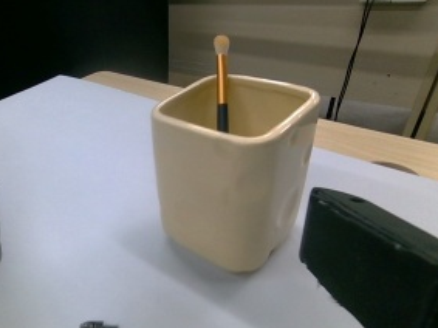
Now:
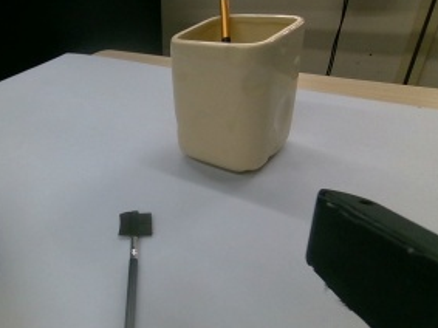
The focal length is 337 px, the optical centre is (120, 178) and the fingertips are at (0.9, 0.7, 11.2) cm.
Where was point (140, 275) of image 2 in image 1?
out of view
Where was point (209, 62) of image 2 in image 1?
[196, 149]
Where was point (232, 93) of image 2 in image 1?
[224, 191]
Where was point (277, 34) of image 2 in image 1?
[284, 124]
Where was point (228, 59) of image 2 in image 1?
[218, 152]
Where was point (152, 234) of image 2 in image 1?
out of view
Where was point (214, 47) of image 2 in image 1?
[202, 134]
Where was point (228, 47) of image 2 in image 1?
[219, 138]
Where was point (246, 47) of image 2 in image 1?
[242, 142]
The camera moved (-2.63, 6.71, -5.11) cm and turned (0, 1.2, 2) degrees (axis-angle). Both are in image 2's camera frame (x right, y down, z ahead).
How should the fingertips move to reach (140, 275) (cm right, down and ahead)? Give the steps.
In image 1: out of view, so can't triangulate
Depth ≈ 22.1 cm
Right of the camera = (x - centre x) · depth / focal length = (140 - 120) · 22.1 / 337 = 1.3 cm
Down from the camera = (y - centre y) · depth / focal length = (275 - 178) · 22.1 / 337 = 6.4 cm
Offset = (right, down, depth) - fingertips = (1.3, 6.4, 22.1) - (0.9, 0.7, 11.2) = (0.4, 5.7, 10.9) cm
If I closed now, would that point be between the fingertips? no
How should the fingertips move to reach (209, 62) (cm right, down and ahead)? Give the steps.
In image 1: (196, 149)
Lens distortion: small
Without the rotation = (196, 149) rotated by (0, -1.2, -2) degrees = (188, 147)
Shift in y = 147 - 62 = 85 px
Pixels from centre = 147 - 178 = -31 px
Depth = (focal length · move down - pixels from centre · move ahead) / shift = (337 · 6.71 - (-31) · (-5.11)) / 85 = (2261.27 - 158.41) / 85 = 2102.86 / 85 = 24.7 cm
Right of the camera = (x - centre x) · depth / focal length = (209 - 120) · 24.7 / 337 = 6.5 cm
Down from the camera = (y - centre y) · depth / focal length = (62 - 178) · 24.7 / 337 = -8.5 cm
Offset = (right, down, depth) - fingertips = (6.5, -8.5, 24.7) - (0.9, 0.7, 11.2) = (5.6, -9.2, 13.5) cm
If I closed now, would that point be between the fingertips? no
